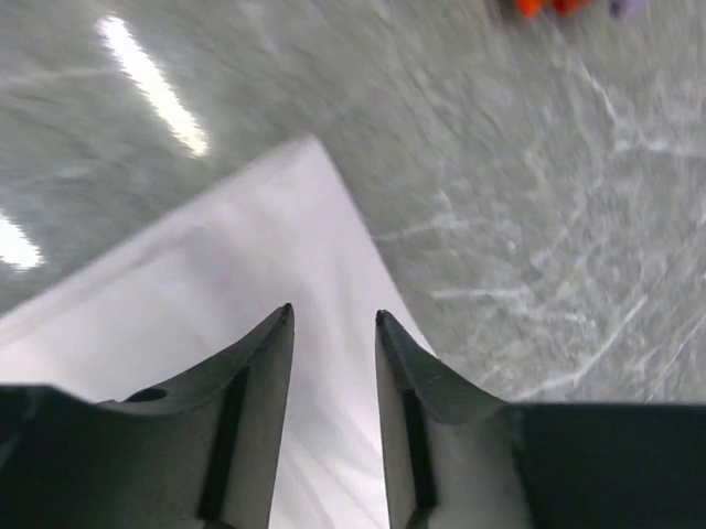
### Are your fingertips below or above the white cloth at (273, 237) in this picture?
below

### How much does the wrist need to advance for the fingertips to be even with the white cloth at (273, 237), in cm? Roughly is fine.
7

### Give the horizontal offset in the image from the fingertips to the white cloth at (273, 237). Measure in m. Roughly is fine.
left: 0.03

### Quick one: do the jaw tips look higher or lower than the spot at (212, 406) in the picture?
higher

